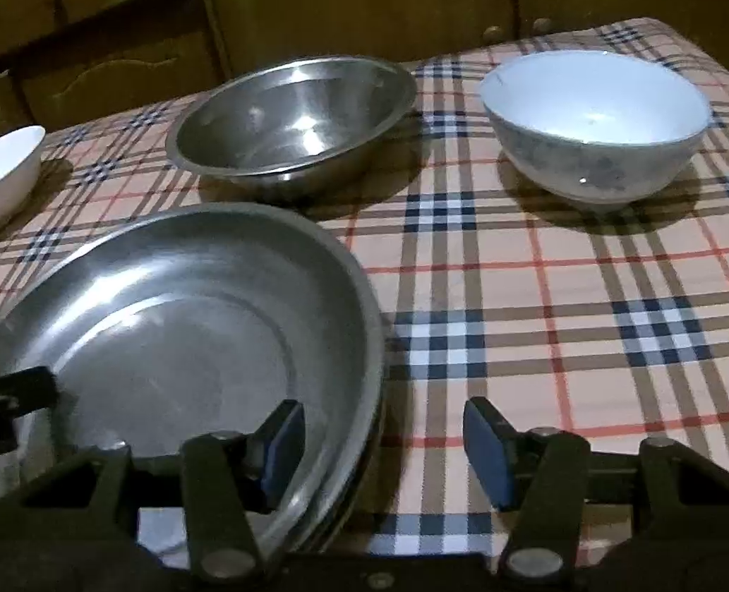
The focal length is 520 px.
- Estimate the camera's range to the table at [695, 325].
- 20.3 centimetres
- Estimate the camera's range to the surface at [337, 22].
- 57.8 centimetres
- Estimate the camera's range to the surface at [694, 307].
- 21.0 centimetres
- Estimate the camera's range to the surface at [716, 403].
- 17.3 centimetres
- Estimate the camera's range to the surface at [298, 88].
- 37.8 centimetres
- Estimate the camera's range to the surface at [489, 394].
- 20.2 centimetres
